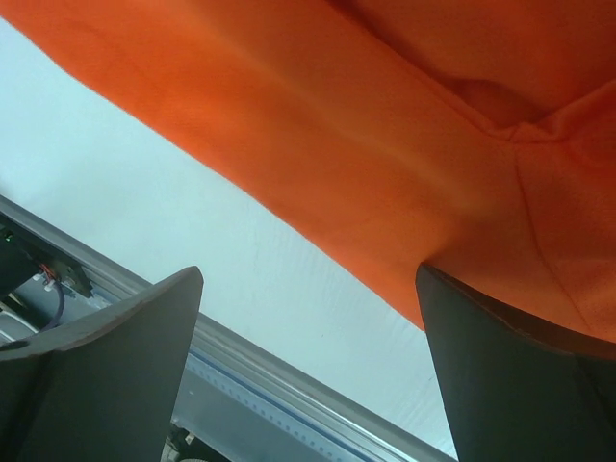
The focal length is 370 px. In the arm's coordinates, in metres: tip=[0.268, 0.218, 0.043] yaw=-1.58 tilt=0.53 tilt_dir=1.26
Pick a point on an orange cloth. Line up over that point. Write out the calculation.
Orange cloth: at (439, 132)
Where the gripper would land: (336, 229)
Error right in the picture ≈ 0.032 m
Error up in the picture ≈ 0.056 m
Picture right, in the arm's axes = (cos(yaw), sin(yaw)) = (cos(-1.58), sin(-1.58)) = (-0.009, -1.000)
Picture up, in the arm's axes = (-sin(yaw), cos(yaw)) = (1.000, -0.009)
Move = error right × picture right + error up × picture up = 0.032 × (-0.009, -1.000) + 0.056 × (1.000, -0.009) = (0.056, -0.033) m
New position = tip + move = (0.268, 0.218) + (0.056, -0.033) = (0.324, 0.185) m
Distance to move = √(0.056² + (-0.033)²) = 0.065 m
Already lined up (within 0.02 m)? 0.065 ≥ 0.02, so no
